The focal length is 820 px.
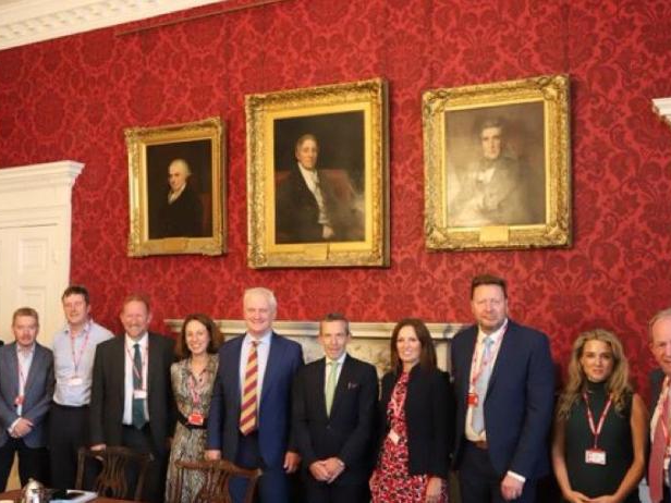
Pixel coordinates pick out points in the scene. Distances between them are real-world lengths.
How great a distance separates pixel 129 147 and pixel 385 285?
2.55m

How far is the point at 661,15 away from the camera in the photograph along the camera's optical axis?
485cm

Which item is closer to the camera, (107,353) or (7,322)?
(107,353)

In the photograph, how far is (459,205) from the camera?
5344 millimetres

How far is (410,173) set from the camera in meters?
5.58

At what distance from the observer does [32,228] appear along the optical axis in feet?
24.0

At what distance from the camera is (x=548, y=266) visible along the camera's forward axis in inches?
200

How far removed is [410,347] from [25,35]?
498cm

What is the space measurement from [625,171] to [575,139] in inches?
14.3

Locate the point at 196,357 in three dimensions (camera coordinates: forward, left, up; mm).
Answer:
(5019, 853, -653)

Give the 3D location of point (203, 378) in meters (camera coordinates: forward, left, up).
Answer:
(4.96, 0.80, -0.77)

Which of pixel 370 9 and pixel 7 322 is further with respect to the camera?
pixel 7 322

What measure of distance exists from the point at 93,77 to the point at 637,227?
4.64 metres

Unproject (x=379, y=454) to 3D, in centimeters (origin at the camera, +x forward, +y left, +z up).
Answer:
(449, -24, -111)

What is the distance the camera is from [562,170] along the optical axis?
16.5 feet

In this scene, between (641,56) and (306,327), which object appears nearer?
(641,56)

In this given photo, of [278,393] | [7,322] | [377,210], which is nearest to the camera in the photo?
[278,393]

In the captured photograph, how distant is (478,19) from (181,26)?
250 centimetres

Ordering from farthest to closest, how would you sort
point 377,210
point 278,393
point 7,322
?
1. point 7,322
2. point 377,210
3. point 278,393

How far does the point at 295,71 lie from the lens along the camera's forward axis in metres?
6.03

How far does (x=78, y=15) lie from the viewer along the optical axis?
6.99 meters

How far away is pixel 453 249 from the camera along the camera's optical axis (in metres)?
5.35

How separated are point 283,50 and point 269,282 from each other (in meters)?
1.73
